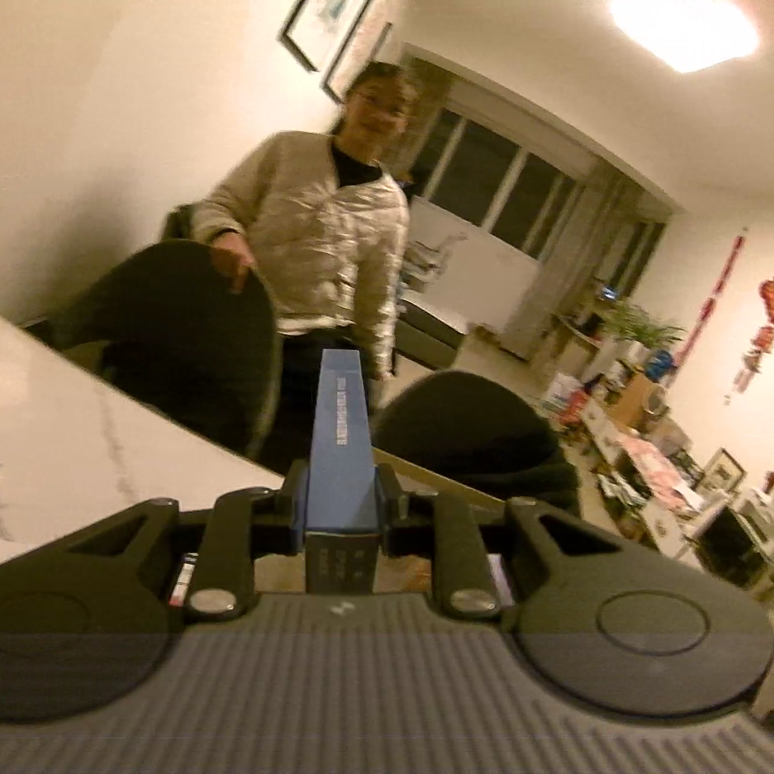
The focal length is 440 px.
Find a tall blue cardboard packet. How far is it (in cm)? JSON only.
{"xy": [341, 549], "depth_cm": 10.6}
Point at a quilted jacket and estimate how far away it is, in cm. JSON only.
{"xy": [328, 246], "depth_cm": 100.5}
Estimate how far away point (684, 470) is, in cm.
209.0
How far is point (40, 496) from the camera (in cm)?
30.1
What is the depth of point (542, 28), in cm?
216.9
